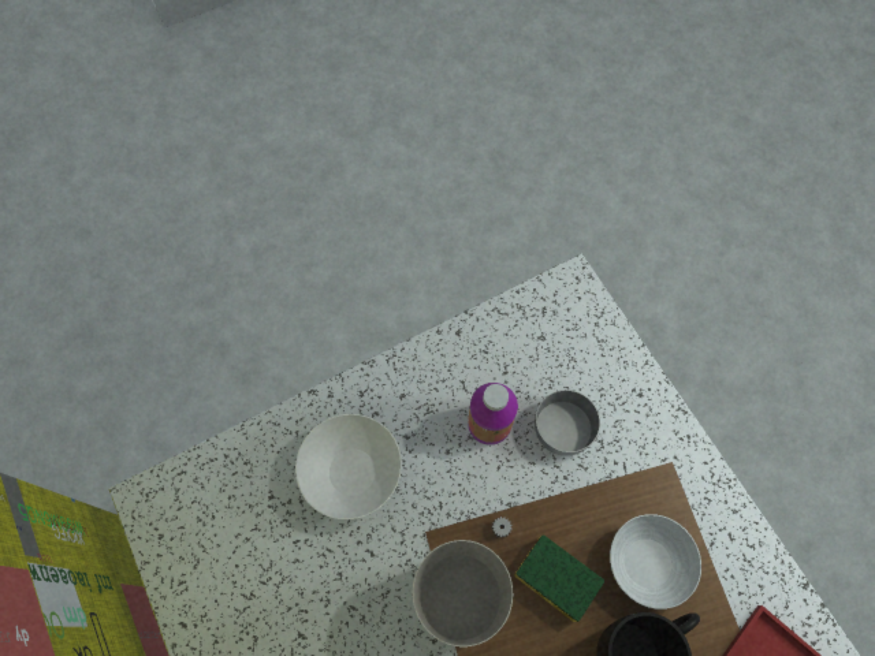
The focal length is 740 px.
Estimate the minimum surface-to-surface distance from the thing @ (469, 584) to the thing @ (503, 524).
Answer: Around 3.5cm.
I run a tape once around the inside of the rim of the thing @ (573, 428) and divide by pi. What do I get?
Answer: Around 8.2cm.
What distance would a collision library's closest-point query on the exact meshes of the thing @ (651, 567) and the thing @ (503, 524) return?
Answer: Around 12.3cm.
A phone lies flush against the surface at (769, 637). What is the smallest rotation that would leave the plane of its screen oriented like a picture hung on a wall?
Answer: Around 90 degrees.
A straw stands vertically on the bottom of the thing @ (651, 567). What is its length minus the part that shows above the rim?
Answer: Around 3.6cm.
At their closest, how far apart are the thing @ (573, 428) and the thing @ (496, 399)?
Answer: Around 2.8cm.
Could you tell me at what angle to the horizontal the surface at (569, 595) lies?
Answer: Around 0 degrees.
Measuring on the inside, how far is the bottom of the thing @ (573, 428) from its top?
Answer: Around 3.8cm.
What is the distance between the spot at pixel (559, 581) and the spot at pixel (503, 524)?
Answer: Around 9.6cm.
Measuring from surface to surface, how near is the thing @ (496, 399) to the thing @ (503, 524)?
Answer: Around 9.8cm.
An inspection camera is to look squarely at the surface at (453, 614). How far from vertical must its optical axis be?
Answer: Around 0 degrees.
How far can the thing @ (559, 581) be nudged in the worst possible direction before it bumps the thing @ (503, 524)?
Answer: Around 3.3cm.
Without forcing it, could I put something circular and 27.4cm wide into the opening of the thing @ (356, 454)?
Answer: Nope.
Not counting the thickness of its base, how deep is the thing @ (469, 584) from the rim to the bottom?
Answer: Around 11.7cm.
